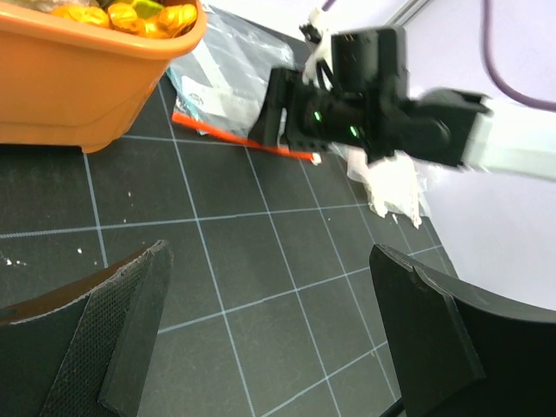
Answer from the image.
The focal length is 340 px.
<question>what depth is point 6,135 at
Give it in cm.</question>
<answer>Close to 26.9 cm.</answer>
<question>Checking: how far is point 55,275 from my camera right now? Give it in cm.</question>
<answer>About 28.2 cm from the camera.</answer>
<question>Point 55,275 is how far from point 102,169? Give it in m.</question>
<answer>roughly 0.116 m</answer>
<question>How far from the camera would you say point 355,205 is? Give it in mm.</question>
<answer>Roughly 598 mm.</answer>
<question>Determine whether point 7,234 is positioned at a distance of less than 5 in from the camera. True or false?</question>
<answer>false</answer>
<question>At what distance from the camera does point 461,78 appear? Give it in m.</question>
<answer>I'd estimate 0.740 m.</answer>
